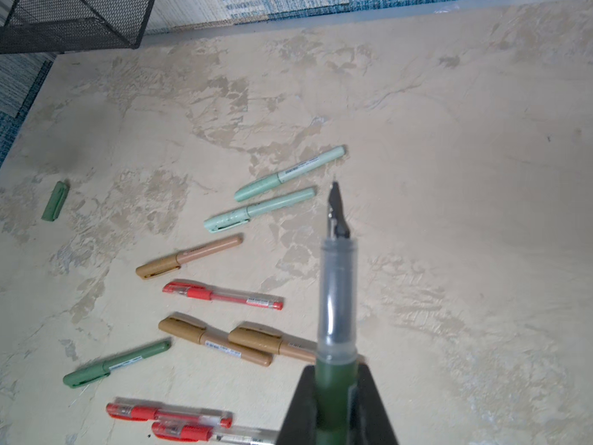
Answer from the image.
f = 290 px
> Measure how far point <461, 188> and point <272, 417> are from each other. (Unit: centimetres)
27.1 centimetres
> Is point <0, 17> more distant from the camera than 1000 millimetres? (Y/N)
N
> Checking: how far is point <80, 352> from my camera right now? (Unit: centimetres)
39.0 centimetres
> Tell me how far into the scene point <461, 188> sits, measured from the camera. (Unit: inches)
10.3 inches
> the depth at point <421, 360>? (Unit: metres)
0.238 metres
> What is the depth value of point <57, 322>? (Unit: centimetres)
42.0 centimetres
